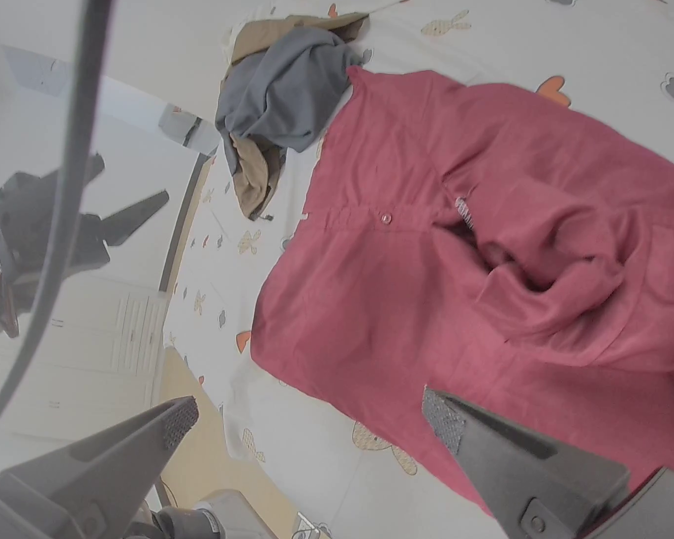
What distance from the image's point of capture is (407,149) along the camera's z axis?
0.269 metres

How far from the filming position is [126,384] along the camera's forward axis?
176.4 centimetres

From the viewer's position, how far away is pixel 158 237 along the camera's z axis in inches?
95.48

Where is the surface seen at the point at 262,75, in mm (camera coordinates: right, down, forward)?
(-114, -319, 346)

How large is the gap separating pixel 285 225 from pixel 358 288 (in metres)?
0.186

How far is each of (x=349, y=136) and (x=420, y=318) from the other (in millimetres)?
265

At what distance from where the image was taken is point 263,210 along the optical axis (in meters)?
0.478

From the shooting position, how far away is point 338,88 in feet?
1.240

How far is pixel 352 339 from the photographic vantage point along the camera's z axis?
0.252m

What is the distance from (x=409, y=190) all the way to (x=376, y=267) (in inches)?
3.48

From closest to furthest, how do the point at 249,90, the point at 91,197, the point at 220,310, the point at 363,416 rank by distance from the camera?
the point at 363,416 < the point at 249,90 < the point at 220,310 < the point at 91,197

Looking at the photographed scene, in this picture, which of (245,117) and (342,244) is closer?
(342,244)

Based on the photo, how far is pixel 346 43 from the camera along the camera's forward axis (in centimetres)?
43.6

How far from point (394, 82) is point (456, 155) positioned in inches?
6.14

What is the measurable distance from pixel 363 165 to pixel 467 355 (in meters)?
0.241

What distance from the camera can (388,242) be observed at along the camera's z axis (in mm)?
264

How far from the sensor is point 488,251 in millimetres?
183

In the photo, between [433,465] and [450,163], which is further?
[450,163]

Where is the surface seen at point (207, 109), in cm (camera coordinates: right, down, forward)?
(-95.6, -122.8, 159.7)

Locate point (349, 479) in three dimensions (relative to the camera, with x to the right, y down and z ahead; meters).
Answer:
(0.018, 0.220, 0.222)

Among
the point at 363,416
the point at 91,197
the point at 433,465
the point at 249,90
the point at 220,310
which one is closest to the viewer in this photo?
the point at 433,465

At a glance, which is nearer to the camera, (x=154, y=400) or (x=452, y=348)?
(x=452, y=348)

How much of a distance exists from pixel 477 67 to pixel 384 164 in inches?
6.52
